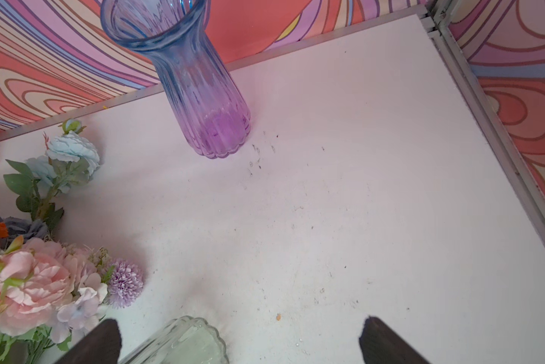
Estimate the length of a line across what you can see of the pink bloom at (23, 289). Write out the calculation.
True size ≈ 7.6 cm
Opposite edges: (3, 256), (43, 323)
Size in the image = √((43 − 3)² + (323 − 256)²) = 78 px
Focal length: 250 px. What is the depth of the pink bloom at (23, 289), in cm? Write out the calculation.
Distance from the camera = focal length × true size ÷ size in the image = 250 × 7.6 ÷ 78 = 24.4 cm
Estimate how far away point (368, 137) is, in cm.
36.9
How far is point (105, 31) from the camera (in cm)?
21.2
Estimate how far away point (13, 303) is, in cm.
23.6
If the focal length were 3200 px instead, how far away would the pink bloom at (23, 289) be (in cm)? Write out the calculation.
Distance from the camera = focal length × true size ÷ size in the image = 3200 × 7.6 ÷ 78 = 311.8 cm
